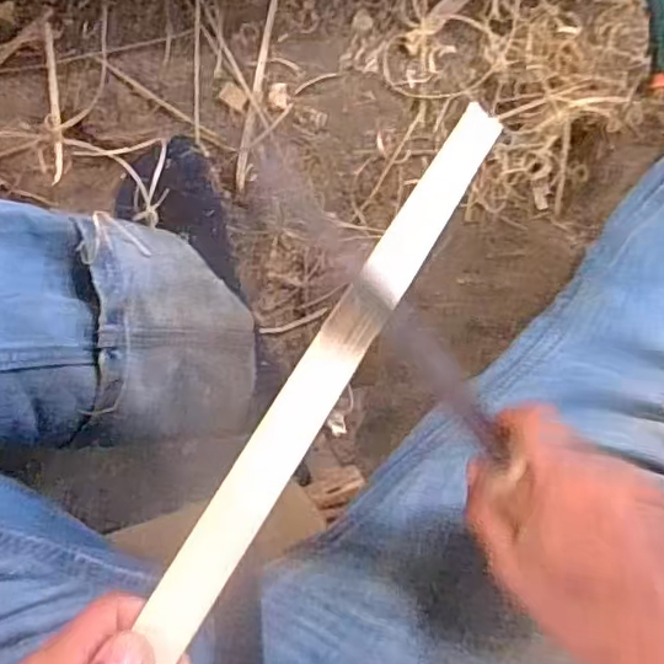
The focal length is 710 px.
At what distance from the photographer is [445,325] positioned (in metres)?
0.63

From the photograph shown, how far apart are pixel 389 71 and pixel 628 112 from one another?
207mm

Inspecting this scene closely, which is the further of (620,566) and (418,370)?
(418,370)

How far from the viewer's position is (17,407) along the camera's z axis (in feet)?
1.20

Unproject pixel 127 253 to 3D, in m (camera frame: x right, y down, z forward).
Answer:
(-0.129, -0.051, 0.423)

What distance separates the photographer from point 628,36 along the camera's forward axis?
601 millimetres

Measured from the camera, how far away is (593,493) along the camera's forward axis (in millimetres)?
328

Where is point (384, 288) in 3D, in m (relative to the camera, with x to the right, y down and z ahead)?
(0.021, -0.023, 0.334)

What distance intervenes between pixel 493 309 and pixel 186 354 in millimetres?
295

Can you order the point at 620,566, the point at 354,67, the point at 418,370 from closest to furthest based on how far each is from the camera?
the point at 620,566, the point at 354,67, the point at 418,370

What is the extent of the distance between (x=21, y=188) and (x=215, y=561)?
0.36m

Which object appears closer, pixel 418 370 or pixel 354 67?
pixel 354 67

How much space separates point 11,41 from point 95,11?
0.222 feet

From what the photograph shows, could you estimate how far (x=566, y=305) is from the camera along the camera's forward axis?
52.6cm

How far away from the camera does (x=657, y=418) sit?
1.506 ft

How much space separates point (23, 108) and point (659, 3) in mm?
489

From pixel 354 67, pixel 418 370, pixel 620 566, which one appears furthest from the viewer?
pixel 418 370

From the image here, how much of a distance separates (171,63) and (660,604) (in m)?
0.45

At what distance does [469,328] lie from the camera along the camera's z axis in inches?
24.88

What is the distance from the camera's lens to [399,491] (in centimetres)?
42.5

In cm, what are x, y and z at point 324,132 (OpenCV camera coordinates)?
(-1.0, -16.6, 56.4)

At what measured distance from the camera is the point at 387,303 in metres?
0.33
